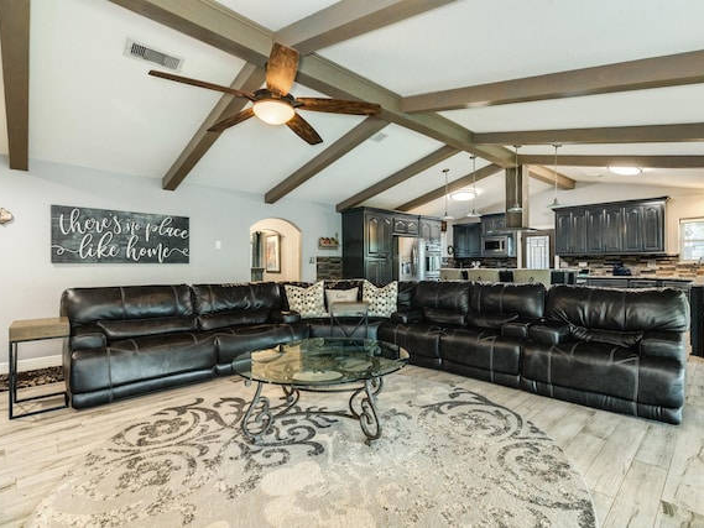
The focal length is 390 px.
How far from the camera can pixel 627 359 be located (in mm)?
2913

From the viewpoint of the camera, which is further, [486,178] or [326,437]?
[486,178]

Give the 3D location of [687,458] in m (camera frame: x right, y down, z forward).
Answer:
(2.01, 1.16, 2.24)

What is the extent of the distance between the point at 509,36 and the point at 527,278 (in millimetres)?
3710

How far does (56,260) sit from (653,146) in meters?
7.43

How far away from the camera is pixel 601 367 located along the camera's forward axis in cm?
298

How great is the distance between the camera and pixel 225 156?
5212 mm

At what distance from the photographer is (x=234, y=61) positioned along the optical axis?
3477 millimetres

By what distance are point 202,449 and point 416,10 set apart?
302cm

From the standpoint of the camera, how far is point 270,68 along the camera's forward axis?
2.74m

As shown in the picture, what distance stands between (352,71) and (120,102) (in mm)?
2249

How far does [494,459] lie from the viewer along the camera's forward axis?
2256 mm

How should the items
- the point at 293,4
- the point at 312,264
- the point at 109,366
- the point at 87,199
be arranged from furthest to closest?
the point at 312,264 > the point at 87,199 > the point at 109,366 > the point at 293,4

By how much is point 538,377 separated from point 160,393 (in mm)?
3359

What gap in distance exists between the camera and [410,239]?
826 cm

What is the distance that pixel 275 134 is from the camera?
16.1ft

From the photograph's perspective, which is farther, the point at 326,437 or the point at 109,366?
the point at 109,366

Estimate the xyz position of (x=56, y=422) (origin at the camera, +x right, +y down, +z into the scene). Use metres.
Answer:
(-2.20, 1.18, 3.01)

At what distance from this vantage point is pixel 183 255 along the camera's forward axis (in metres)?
5.65

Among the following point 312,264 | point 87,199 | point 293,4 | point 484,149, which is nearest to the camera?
point 293,4

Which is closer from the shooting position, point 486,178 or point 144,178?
point 144,178

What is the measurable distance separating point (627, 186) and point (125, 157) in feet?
28.2

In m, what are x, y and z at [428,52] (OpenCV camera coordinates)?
(0.63, -1.73, 3.15)
